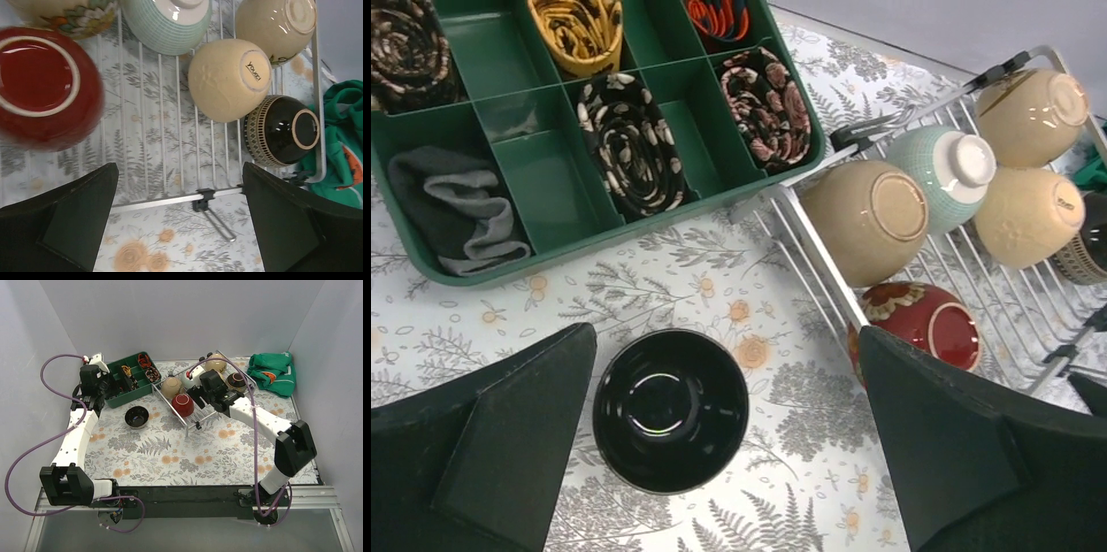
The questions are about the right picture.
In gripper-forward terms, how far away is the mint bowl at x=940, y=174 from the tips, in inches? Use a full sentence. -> The approach-axis offset between the TCP and the mint bowl at x=940, y=174 is 10.0 in.
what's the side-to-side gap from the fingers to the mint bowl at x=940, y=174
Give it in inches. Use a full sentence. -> Relative to the jaws, the side-to-side position of the mint bowl at x=940, y=174 is 7.5 in to the right.
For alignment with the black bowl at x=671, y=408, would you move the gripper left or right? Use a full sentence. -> For alignment with the black bowl at x=671, y=408, the direction of travel is left.
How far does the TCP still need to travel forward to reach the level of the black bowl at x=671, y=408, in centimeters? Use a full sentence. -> To be level with the black bowl at x=671, y=408, the gripper must still advance 6.8 cm.
